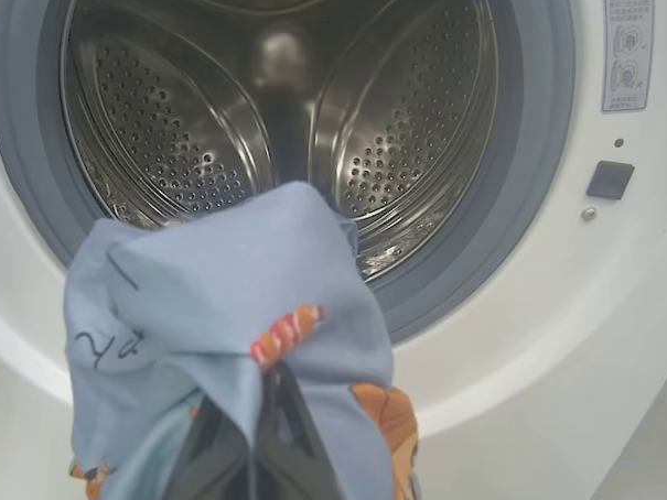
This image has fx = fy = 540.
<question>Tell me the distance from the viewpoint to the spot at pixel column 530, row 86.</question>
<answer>0.306 m</answer>
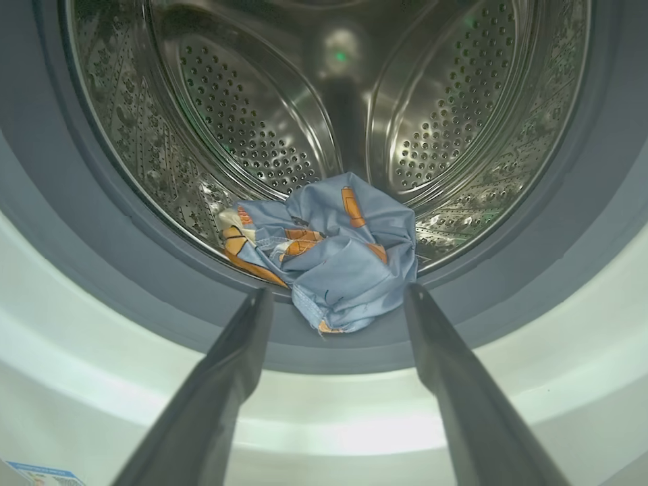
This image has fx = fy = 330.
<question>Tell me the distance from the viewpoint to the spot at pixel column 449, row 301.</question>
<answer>0.220 m</answer>
